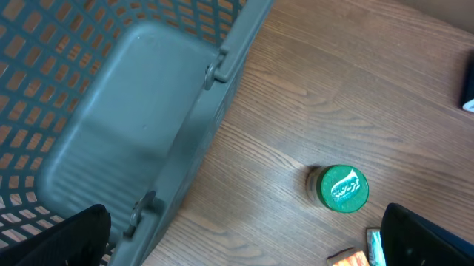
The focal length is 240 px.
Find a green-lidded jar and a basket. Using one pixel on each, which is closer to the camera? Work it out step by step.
Green-lidded jar: at (336, 182), depth: about 32.6 cm
Basket: at (122, 67), depth: about 44.2 cm
Compare the depths: 32.6 < 44.2
Closer: green-lidded jar
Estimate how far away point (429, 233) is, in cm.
7.0
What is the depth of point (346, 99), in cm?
43.5
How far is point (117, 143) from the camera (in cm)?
41.7
